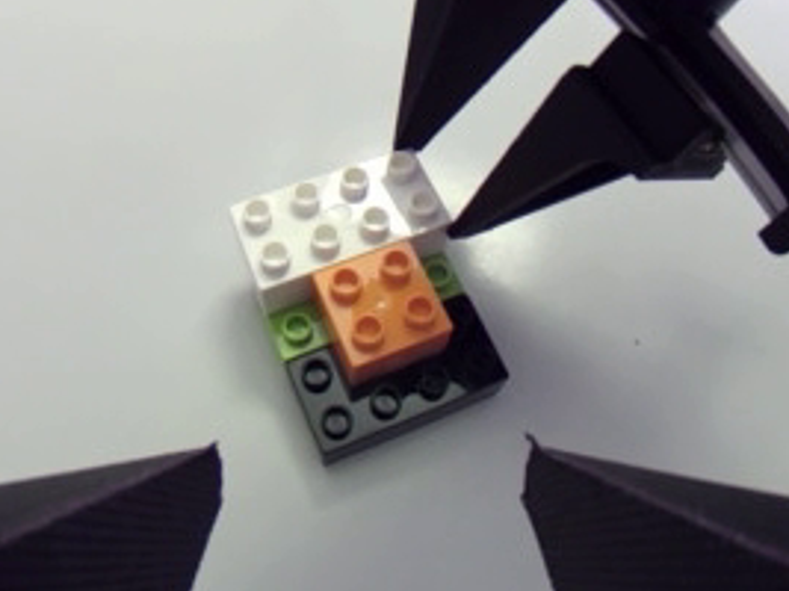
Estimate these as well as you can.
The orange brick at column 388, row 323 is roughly 3 centimeters across.
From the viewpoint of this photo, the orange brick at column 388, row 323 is 19 centimeters away.
